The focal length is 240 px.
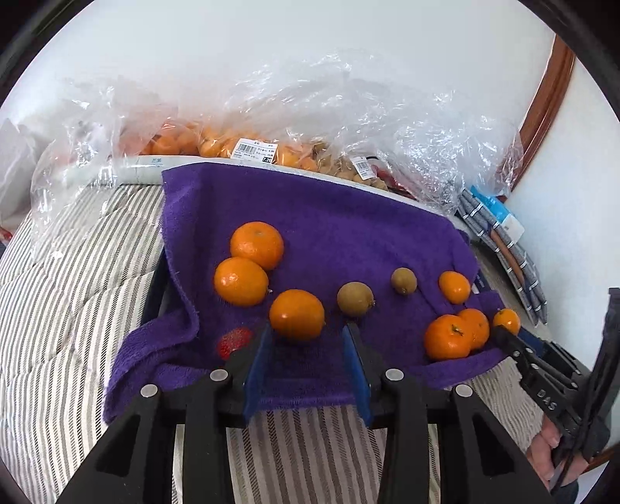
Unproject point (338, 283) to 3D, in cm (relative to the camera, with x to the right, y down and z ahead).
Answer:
(2.7, 1.2, 19.9)

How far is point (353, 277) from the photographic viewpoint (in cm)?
20.9

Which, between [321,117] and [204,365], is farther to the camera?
[321,117]

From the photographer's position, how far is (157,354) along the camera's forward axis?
88 mm

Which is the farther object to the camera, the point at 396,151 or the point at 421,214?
the point at 396,151

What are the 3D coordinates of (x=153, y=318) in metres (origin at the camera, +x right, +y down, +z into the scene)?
(-0.080, 0.026, 0.104)

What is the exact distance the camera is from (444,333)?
0.510 ft

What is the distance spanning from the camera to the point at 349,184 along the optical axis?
0.890ft

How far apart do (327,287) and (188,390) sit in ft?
0.458

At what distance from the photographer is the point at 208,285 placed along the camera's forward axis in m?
0.158

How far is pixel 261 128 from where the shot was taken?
0.293 meters

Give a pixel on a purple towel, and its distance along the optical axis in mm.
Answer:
(349, 229), 253 mm

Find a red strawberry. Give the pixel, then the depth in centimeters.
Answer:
(235,341), 12.3 centimeters

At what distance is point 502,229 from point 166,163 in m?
0.494

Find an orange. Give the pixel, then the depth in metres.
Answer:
[296, 314], 0.135 metres

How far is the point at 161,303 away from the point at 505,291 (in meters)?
0.467

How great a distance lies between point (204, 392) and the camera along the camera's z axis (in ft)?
0.215

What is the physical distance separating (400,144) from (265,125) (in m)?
0.210

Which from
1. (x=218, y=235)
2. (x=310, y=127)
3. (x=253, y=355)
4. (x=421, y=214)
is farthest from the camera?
(x=310, y=127)

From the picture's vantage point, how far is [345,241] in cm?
23.8
